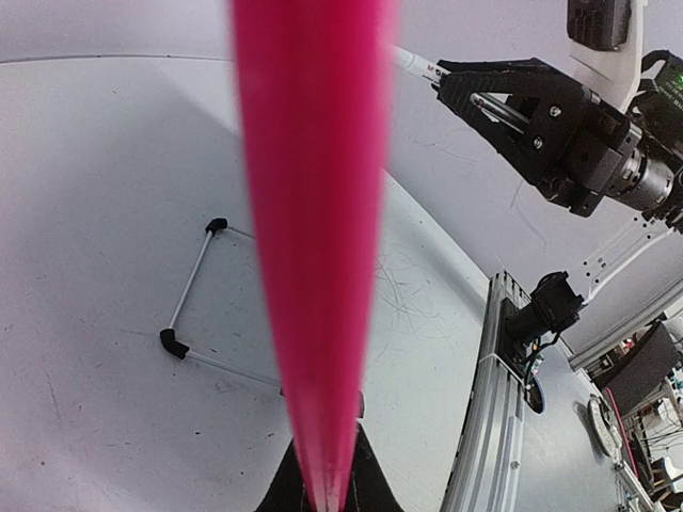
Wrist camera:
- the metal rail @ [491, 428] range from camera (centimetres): 38
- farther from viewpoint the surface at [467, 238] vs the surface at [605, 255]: surface at [467, 238]
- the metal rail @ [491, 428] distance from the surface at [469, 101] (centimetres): 39
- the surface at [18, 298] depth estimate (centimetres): 19
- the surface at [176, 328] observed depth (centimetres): 26
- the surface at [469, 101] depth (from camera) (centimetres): 17
